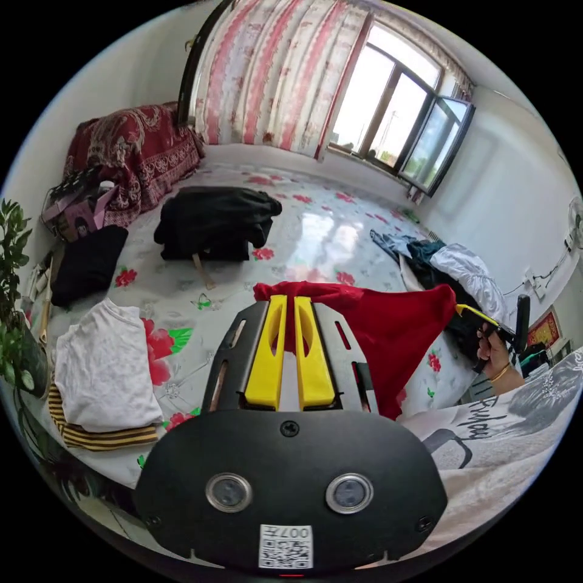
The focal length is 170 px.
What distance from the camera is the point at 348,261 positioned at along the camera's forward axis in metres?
0.787

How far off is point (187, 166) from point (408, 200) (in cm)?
275.4

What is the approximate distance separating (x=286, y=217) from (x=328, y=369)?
96.3 cm

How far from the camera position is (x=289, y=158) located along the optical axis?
1.499 m

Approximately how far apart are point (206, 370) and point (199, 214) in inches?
16.88

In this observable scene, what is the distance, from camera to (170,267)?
50.4 cm

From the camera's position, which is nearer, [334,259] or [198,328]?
[198,328]

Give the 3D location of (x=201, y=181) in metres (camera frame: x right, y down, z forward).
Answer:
(-0.698, -0.869, 1.009)

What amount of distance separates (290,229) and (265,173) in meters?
1.046

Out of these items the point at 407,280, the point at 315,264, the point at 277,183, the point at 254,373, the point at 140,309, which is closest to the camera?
the point at 254,373

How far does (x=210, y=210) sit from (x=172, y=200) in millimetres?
145

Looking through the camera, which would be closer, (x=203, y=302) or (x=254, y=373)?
(x=254, y=373)

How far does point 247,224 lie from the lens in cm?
49.2

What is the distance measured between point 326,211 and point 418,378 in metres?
1.122

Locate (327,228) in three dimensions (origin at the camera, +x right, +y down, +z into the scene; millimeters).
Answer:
(197, -395, 943)

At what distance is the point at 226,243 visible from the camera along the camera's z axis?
496 mm

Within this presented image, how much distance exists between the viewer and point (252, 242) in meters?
0.554

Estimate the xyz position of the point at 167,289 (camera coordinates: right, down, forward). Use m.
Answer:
(-0.395, -0.022, 0.453)

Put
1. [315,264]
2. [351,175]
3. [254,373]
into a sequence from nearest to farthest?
1. [254,373]
2. [315,264]
3. [351,175]

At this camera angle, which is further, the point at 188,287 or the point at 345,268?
the point at 345,268

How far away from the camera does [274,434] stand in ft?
0.144

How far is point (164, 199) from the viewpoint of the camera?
771 mm

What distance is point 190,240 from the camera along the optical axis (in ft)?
1.408
